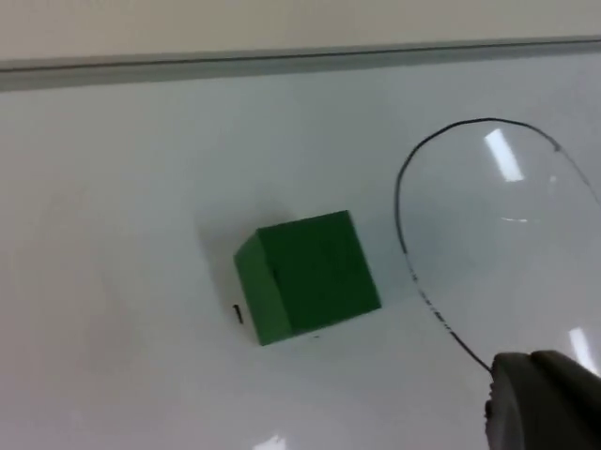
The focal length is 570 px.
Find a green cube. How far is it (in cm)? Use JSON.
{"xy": [303, 271], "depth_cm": 26.3}
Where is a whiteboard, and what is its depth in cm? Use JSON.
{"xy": [136, 185], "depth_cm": 30.3}
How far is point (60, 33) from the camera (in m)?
0.318
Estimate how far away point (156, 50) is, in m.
0.335
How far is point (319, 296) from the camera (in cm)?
26.2
